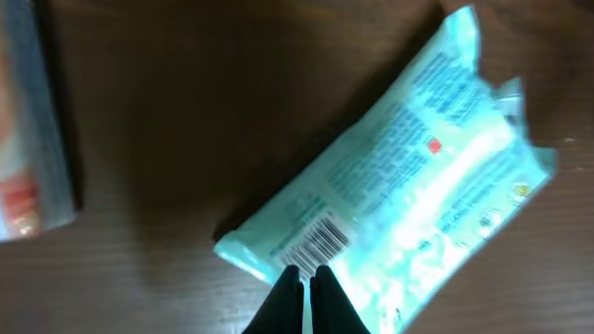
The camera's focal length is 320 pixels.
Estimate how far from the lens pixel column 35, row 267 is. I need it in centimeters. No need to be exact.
11 cm.
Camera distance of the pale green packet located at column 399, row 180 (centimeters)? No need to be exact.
12 cm.
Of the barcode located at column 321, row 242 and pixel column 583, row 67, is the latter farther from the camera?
Yes.
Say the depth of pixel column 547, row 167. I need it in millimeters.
131 mm.
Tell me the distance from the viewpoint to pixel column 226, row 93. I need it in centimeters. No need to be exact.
12 cm.
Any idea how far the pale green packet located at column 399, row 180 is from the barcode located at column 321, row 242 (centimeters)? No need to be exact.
4 cm.
